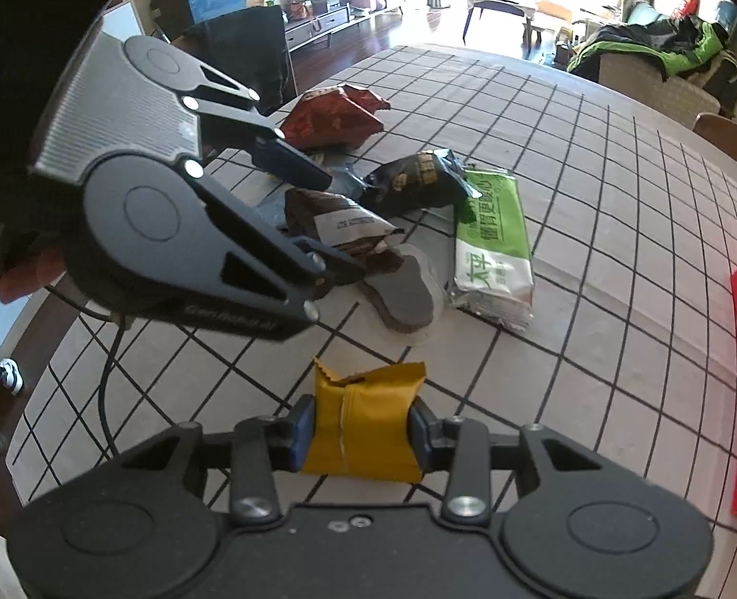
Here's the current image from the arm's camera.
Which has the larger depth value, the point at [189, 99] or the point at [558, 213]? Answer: The point at [558, 213]
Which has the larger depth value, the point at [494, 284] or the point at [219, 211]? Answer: The point at [494, 284]
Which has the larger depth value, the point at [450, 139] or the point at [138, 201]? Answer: The point at [450, 139]
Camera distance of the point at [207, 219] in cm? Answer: 9.7 centimetres
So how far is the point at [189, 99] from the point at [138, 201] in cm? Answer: 6.9 centimetres
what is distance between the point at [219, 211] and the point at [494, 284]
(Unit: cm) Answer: 13.8 centimetres
